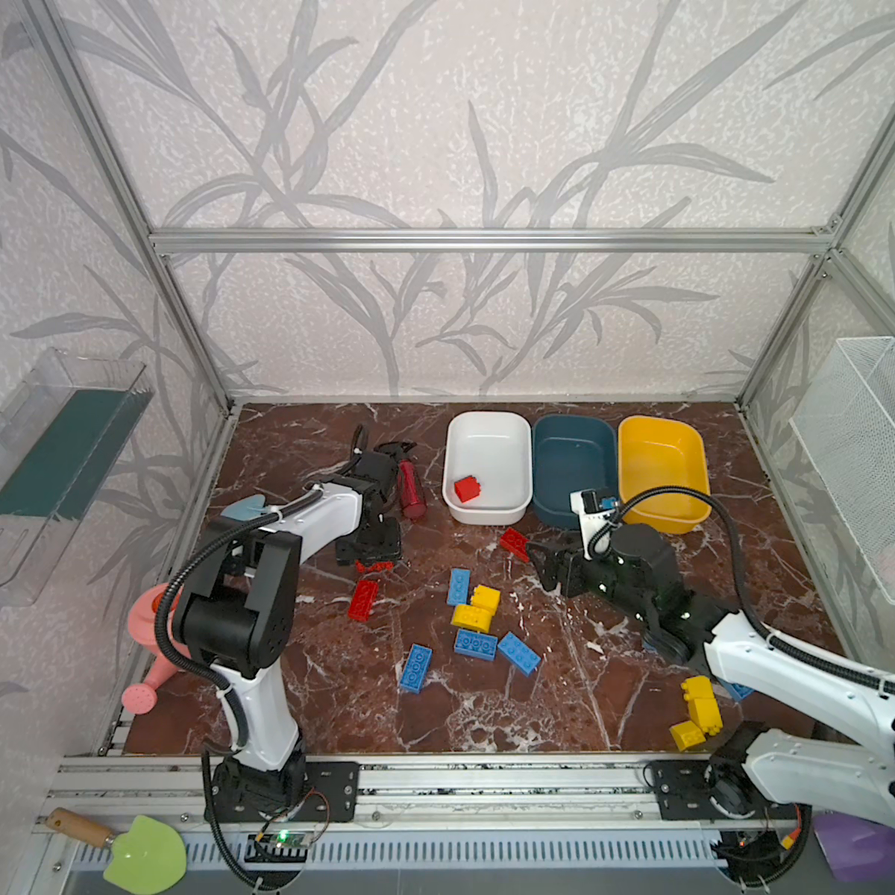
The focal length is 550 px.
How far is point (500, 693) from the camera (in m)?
0.837
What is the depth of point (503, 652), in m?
0.859
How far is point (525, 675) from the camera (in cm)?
84.8
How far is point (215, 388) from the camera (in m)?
1.216
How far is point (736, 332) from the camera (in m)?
1.143
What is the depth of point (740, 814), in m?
0.674
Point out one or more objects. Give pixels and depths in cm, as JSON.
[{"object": "yellow curved brick", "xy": [477, 618], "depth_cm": 89.5}, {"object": "yellow square brick", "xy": [482, 595], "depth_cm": 90.7}, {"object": "blue brick centre low", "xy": [479, 644], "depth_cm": 86.3}, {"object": "blue brick", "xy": [414, 676], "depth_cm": 83.2}, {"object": "blue brick upright", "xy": [460, 579], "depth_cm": 95.6}, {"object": "yellow small brick", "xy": [686, 735], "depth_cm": 77.7}]
